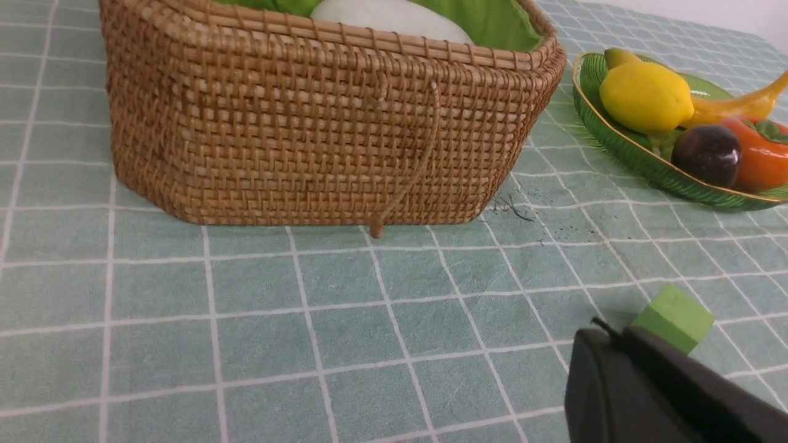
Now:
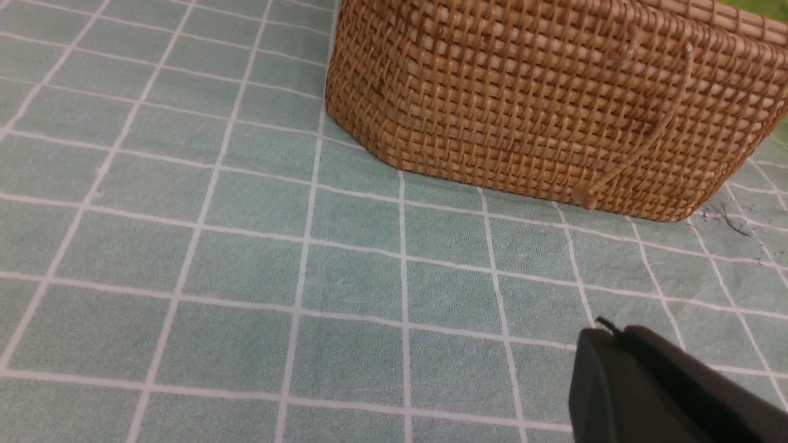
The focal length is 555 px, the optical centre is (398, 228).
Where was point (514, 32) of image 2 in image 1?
[276, 92]
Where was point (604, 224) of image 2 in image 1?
[406, 238]
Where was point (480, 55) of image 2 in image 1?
[250, 115]
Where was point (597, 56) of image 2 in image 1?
[358, 102]
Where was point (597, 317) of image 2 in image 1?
[405, 329]
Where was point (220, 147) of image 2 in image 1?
[2, 242]
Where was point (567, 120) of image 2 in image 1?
[349, 158]
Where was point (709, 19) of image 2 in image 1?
[447, 57]
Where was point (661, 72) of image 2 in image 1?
[417, 107]
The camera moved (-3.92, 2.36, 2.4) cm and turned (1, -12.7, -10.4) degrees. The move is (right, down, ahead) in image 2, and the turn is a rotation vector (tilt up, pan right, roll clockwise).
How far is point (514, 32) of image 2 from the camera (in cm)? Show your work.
Match in image 1: (276, 92)
Lens distortion: small
Without the rotation = (276, 92) rotated by (-1, 12.7, 10.4) degrees = (425, 96)
Shift in x = 425 - 514 = -89 px
Pixels from centre = 425 - 398 = 27 px
Depth = (focal length * move right - pixels from centre * move ahead) / shift = (555 * (-3.92) - 27 * 2.4) / (-89) = (-2175.6 - 64.8) / (-89) = -2240.4 / (-89) = 25.2 cm
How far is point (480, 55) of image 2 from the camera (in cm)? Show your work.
Match in image 1: (250, 115)
Lens distortion: small
Without the rotation = (250, 115) rotated by (-1, 12.7, 10.4) degrees = (397, 115)
Shift in x = 397 - 480 = -83 px
Pixels from centre = 397 - 398 = -1 px
Depth = (focal length * move right - pixels from centre * move ahead) / shift = (555 * (-3.92) - (-1) * 2.4) / (-83) = (-2175.6 - (-2.4)) / (-83) = -2173.2 / (-83) = 26.2 cm
